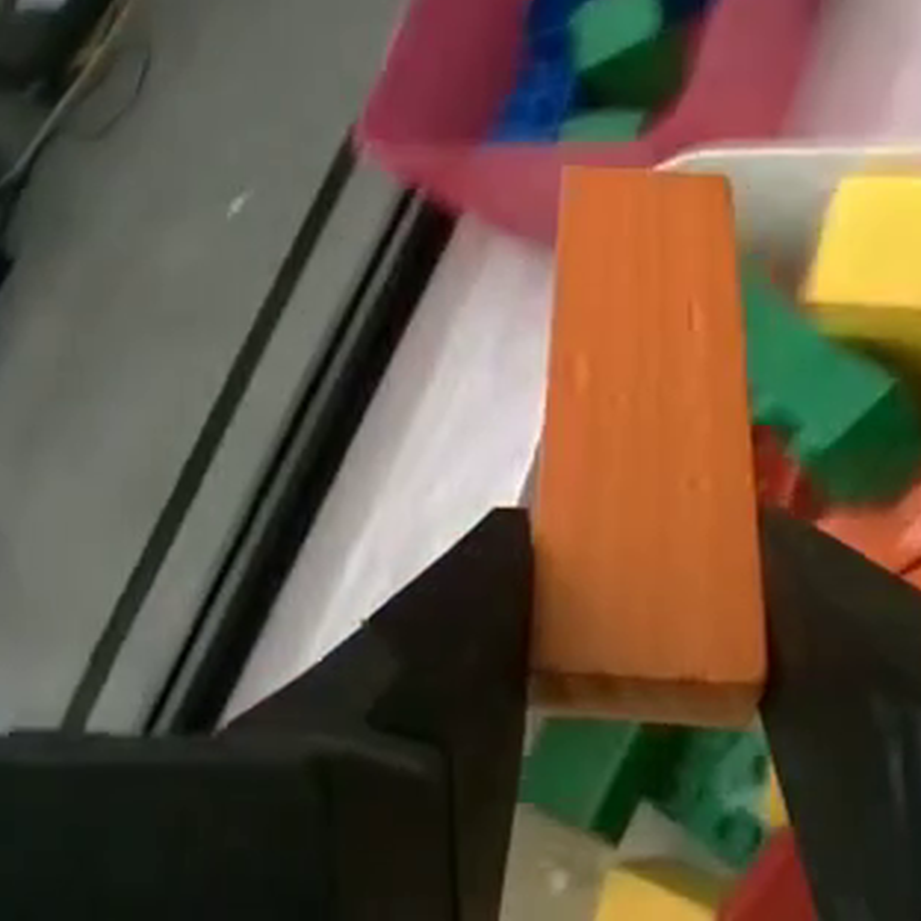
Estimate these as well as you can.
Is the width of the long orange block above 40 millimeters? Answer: No.
